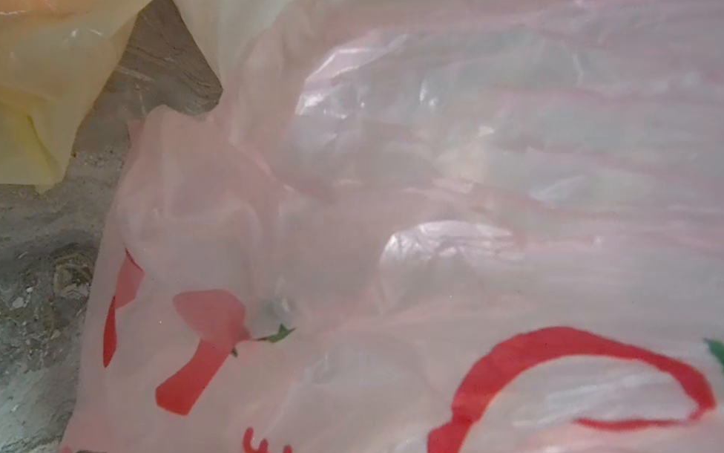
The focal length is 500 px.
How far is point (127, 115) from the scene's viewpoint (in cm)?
25.8

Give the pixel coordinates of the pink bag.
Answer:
(547, 192)

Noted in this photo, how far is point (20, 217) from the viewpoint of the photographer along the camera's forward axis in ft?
0.720

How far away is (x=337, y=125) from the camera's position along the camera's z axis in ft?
0.315

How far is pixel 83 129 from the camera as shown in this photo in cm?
24.3

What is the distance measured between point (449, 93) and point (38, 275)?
21.1 cm

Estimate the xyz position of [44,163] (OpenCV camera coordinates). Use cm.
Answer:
(-14.0, -2.5, 21.0)

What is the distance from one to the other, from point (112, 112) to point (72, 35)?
0.052m

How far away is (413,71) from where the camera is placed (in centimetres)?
9.4

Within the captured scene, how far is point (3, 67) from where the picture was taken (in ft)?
0.632

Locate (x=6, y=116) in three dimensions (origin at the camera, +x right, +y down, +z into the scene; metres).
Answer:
(-0.146, -0.042, 0.196)

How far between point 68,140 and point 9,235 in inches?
1.94

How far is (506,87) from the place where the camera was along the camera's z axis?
0.292 ft

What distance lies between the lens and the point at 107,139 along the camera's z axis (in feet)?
0.815
